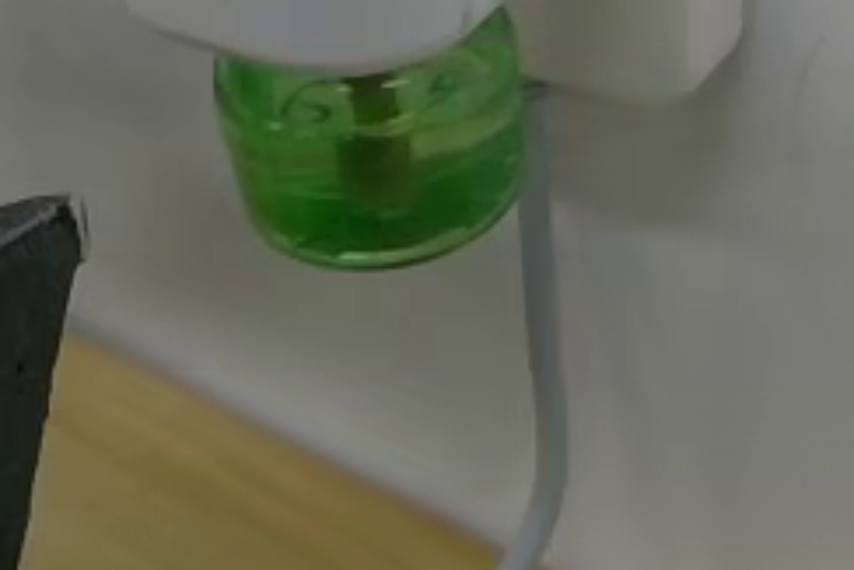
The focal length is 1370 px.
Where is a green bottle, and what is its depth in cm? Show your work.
Pixel: (372, 169)
Edges: (240, 176), (523, 126)
Size in pixels = √((523 − 240)² + (176 − 126)²) = 287 px
Actual size ≈ 4.2 cm
Depth = focal length × actual size ÷ size in pixels = 1370 × 4.2 ÷ 287 = 20.0 cm
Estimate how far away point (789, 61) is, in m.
0.243
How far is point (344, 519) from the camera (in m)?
0.362
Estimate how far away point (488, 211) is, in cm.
20.5
